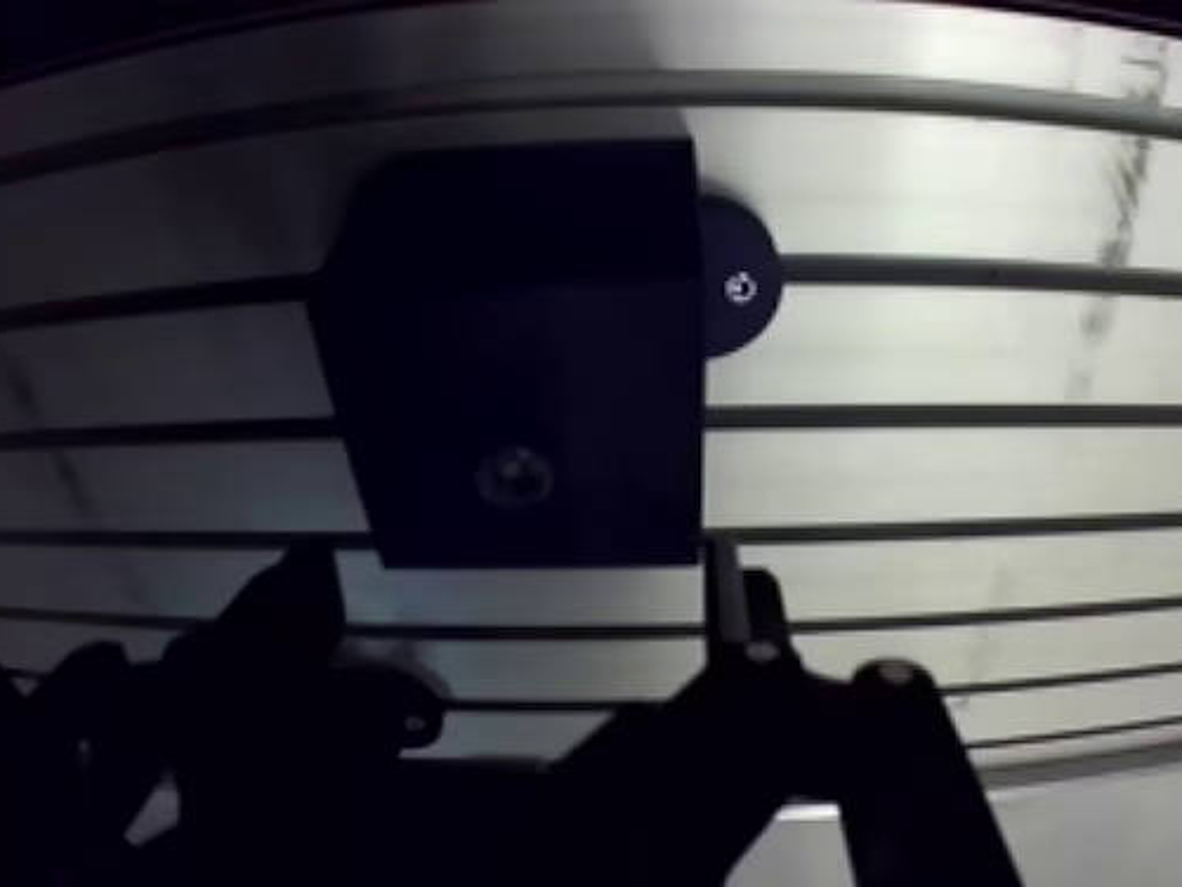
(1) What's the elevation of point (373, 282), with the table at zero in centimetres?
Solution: 6.1
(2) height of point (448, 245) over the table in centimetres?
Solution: 4.8
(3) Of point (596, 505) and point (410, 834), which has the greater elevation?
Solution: point (410, 834)
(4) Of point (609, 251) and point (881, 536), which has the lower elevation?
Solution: point (881, 536)
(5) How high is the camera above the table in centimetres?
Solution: 20.8
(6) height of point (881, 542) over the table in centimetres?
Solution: 0.0
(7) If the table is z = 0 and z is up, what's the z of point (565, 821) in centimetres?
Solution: 16.6
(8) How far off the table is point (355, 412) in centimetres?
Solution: 7.0
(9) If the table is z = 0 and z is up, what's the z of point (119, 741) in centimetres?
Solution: 14.8
